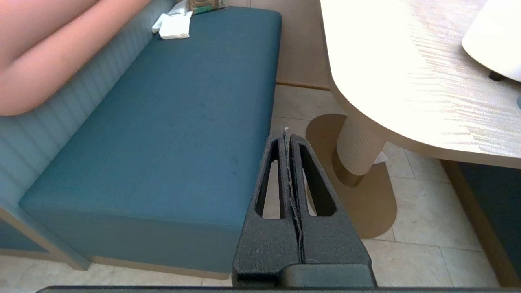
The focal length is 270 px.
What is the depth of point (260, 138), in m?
0.75
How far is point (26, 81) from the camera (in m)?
0.52
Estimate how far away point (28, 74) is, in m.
0.53
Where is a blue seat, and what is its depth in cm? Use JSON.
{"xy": [140, 193], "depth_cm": 60.6}
